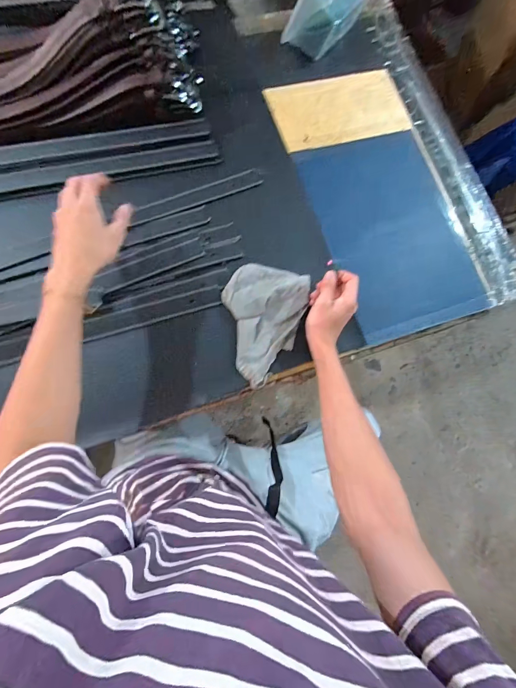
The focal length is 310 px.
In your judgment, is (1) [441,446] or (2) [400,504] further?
(1) [441,446]

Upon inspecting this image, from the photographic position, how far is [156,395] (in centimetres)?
50.3

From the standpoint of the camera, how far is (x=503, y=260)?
2.066ft

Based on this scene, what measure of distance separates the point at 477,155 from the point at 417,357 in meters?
0.790

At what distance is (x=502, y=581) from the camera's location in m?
1.241

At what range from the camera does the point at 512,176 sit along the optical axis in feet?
3.085

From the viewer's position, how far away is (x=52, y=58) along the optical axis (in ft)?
1.633

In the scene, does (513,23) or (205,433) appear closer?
(205,433)

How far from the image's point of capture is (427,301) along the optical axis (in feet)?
2.004

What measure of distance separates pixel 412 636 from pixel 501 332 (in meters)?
1.638

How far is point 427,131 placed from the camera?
68.3 cm

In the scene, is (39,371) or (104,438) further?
(104,438)

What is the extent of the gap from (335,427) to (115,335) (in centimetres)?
35.6

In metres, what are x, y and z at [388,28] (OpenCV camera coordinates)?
(0.299, -0.720, 0.716)

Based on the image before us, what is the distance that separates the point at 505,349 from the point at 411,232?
1.254m

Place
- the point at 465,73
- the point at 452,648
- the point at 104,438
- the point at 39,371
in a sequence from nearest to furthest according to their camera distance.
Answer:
the point at 452,648 → the point at 39,371 → the point at 104,438 → the point at 465,73

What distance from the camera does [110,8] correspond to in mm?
482

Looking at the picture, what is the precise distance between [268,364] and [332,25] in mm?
699

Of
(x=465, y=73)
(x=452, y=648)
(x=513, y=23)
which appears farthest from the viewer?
(x=465, y=73)

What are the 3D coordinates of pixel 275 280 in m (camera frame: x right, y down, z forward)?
(0.030, -0.110, 0.540)

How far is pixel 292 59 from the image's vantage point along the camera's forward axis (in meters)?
0.679

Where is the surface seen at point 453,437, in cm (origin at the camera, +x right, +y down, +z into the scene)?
(86.6, 41.5, 139.0)
